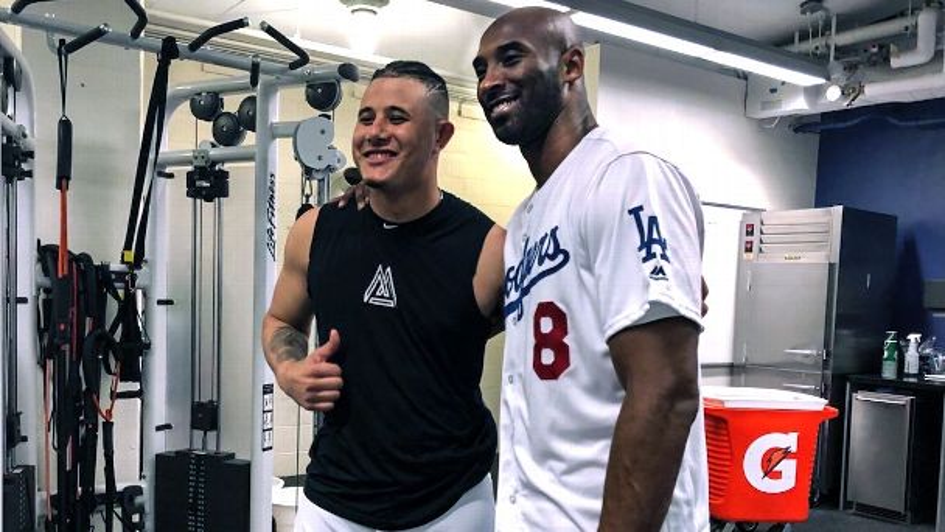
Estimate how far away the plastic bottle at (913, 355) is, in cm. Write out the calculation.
Endpoints: (913, 332), (911, 377)
True size ≈ 32.2 cm
Size in pixels = √((913 - 911)² + (377 - 332)²) = 45 px
Focal length ≈ 770 px
Distance = focal length × true size / size in pixels = 770 × 32.2 / 45 = 551.0 cm
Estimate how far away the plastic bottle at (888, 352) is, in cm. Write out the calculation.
Endpoints: (892, 331), (888, 379)
True size ≈ 34.5 cm
Size in pixels = √((892 - 888)² + (379 - 331)²) = 48 px
Distance = focal length × true size / size in pixels = 770 × 34.5 / 48 = 553.4 cm
